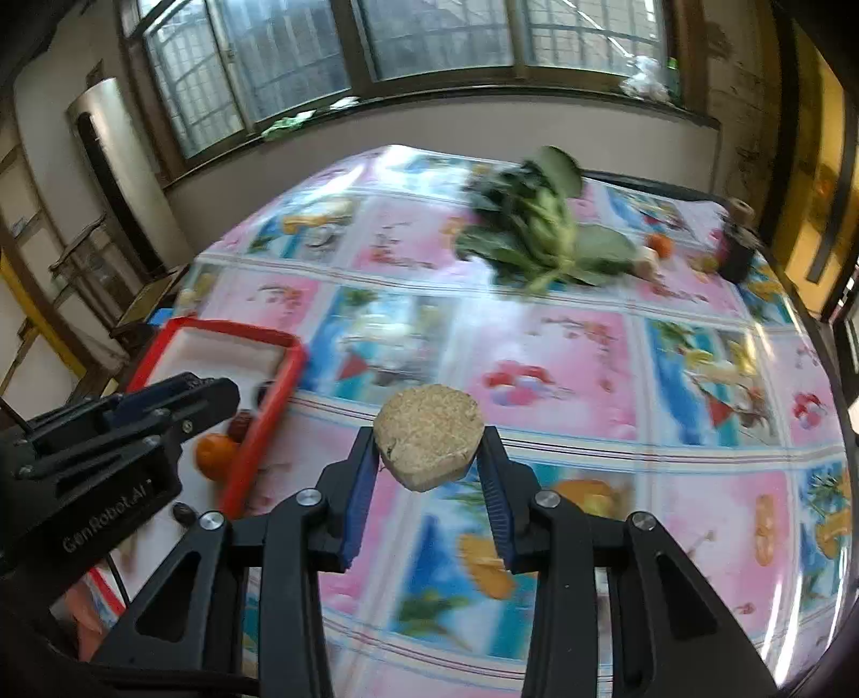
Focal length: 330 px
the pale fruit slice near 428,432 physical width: 4 centimeters.
